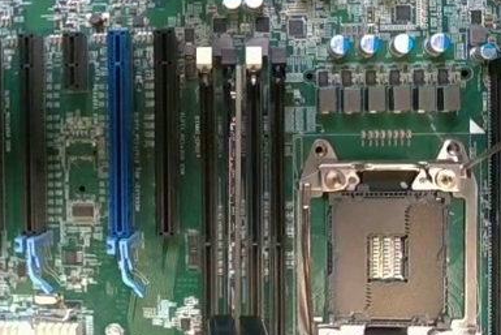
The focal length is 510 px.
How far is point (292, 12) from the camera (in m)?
0.23
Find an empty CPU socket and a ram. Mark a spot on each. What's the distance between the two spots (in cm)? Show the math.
Empty CPU socket: at (388, 257), depth ≈ 22.3 cm
Ram: at (237, 198), depth ≈ 22.1 cm
Offset in the image plane ≈ 7.1 cm
Depth offset = 22.3 - 22.1 = 0.2 cm
Distance = sqrt(offset in the image plane^2 + depth offset^2) = sqrt(7.1^2 + 0.2^2) = 7.1 cm
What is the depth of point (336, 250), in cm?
22.4
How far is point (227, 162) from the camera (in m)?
0.23
